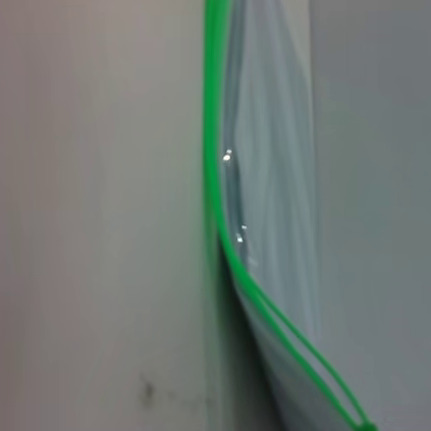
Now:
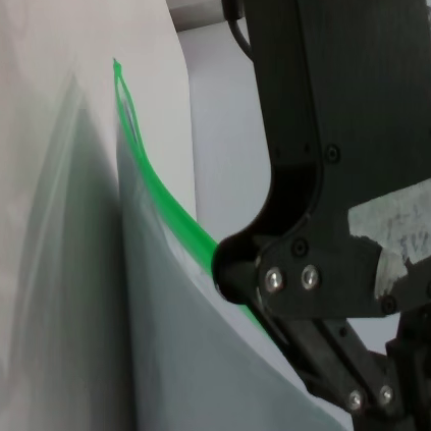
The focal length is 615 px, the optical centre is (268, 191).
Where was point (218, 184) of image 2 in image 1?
out of view
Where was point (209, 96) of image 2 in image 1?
out of view
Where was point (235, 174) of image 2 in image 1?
out of view
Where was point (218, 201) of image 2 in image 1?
out of view
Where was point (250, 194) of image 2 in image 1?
out of view
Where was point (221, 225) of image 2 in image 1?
out of view
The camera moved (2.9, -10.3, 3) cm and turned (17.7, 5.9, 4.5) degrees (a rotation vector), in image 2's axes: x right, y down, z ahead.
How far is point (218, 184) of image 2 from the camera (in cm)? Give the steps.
In image 1: out of view, so can't triangulate
Estimated depth ~ 65.0 cm
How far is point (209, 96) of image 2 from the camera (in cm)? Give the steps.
In image 1: out of view, so can't triangulate
Estimated depth ~ 72.3 cm
